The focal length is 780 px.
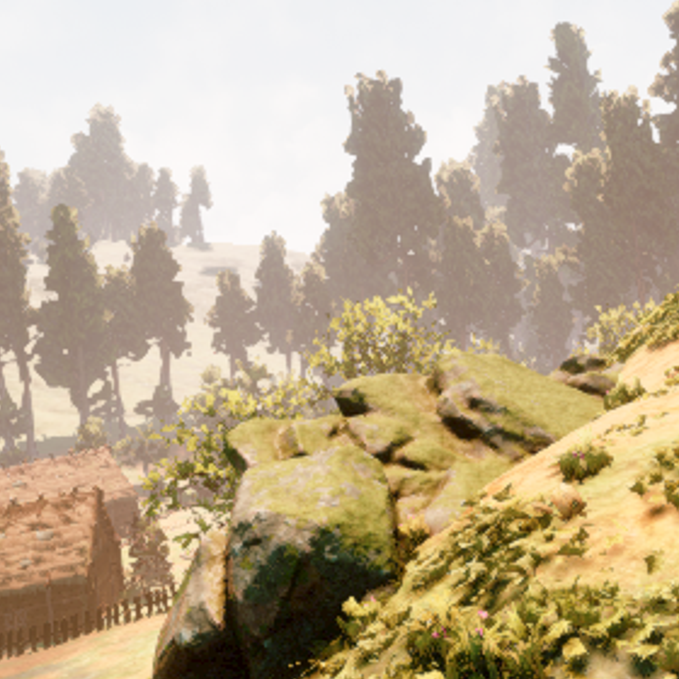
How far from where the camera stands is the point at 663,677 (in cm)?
441

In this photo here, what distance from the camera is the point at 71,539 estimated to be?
54874 millimetres

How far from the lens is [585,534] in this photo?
609cm

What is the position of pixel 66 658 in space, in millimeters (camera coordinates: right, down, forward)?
(-12152, 14938, 41762)

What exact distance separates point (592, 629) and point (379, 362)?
47.0 m

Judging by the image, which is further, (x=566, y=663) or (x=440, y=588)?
(x=440, y=588)

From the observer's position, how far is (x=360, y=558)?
7.33 m

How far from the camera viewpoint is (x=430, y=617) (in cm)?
614

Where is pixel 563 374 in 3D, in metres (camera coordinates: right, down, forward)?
(5.04, 0.78, 16.64)

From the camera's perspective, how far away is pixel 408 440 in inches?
409

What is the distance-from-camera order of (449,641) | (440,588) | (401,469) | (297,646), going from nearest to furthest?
(449,641) < (440,588) < (297,646) < (401,469)

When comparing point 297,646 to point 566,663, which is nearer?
point 566,663

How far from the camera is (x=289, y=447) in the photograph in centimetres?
982

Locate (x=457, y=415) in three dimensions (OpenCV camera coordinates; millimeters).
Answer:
(1711, 1050, 10785)

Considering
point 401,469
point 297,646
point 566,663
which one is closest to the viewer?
point 566,663

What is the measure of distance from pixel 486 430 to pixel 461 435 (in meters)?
0.41

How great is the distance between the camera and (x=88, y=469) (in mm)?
79396

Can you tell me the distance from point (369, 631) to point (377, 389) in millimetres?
4980

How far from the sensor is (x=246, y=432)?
33.3ft

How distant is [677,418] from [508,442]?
9.53ft

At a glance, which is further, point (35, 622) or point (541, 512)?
point (35, 622)

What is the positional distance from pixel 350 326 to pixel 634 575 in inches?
1829

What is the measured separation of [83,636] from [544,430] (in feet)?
135
